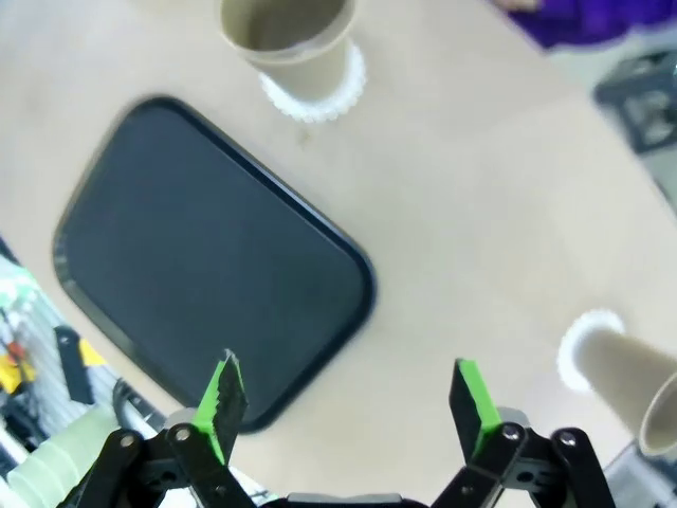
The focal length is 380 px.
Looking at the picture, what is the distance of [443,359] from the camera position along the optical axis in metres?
0.377

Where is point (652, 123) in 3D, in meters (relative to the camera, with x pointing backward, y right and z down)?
(-1.063, 1.186, -0.545)

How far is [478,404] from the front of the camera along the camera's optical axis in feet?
0.340

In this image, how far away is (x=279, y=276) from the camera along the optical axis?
0.368 metres

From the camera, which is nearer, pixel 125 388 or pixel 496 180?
pixel 496 180

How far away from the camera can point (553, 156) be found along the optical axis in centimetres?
33.3

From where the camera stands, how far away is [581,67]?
1.069 m

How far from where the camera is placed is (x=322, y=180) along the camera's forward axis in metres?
0.352

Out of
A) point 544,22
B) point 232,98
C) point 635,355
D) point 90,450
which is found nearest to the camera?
point 635,355

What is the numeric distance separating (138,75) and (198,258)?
0.712ft

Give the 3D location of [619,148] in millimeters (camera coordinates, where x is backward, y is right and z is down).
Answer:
(-325, 296, -125)

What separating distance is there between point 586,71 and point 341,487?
1468 millimetres

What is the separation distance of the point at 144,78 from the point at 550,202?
1.456ft

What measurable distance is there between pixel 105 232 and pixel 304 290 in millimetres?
234

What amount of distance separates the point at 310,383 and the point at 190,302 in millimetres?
151

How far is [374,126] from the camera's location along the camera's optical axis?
1.118ft

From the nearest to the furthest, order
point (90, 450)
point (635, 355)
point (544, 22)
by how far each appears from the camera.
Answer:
point (635, 355)
point (544, 22)
point (90, 450)

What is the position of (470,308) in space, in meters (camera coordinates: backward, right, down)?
(-0.365, 0.125, 0.043)

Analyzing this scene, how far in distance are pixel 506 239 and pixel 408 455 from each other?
0.860 feet

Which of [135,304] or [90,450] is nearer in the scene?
[135,304]

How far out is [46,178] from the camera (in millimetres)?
368

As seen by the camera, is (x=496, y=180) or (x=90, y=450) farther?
(x=90, y=450)

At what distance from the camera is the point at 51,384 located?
0.586 m
